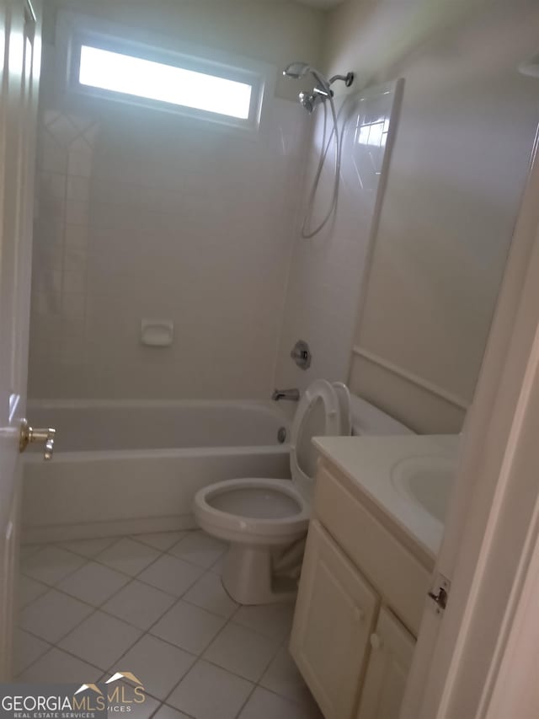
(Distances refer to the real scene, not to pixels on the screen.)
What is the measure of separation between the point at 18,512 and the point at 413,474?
3.20 feet

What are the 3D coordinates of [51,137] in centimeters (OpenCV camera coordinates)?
(-104, -106, 255)

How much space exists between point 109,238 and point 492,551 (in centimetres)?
254

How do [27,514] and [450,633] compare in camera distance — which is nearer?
[450,633]

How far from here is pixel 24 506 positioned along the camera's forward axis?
86.4 inches

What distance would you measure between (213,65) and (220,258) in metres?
0.97

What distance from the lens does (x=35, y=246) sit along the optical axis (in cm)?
264

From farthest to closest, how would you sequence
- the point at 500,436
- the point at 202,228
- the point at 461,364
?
the point at 202,228 → the point at 461,364 → the point at 500,436

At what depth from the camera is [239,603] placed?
2062mm

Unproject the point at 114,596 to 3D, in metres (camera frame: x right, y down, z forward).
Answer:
(-0.58, 0.89, 2.02)

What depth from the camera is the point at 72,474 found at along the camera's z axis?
222 cm

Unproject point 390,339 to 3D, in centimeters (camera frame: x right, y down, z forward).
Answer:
(50, -8, 220)

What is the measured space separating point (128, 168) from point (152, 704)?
2.32 metres

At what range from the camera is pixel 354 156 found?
2.51m

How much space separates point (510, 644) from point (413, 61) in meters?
2.14

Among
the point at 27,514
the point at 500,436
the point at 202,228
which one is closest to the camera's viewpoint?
the point at 500,436

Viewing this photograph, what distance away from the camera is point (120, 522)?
7.79 feet

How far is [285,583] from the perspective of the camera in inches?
85.7

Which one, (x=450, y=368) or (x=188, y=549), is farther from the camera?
(x=188, y=549)

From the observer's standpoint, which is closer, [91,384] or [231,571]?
[231,571]

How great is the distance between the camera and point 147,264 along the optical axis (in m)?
2.86

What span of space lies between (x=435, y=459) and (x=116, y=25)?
2.43 metres

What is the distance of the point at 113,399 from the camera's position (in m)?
2.98
